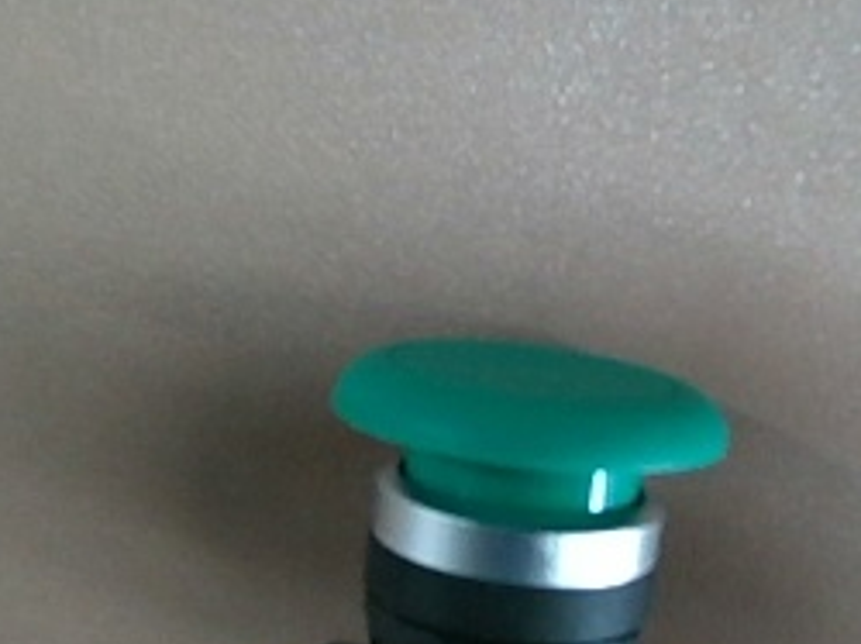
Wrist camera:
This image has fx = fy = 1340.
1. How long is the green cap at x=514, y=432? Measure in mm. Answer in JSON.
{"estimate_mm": 37}
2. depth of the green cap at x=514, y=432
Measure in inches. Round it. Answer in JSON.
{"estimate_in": 5}
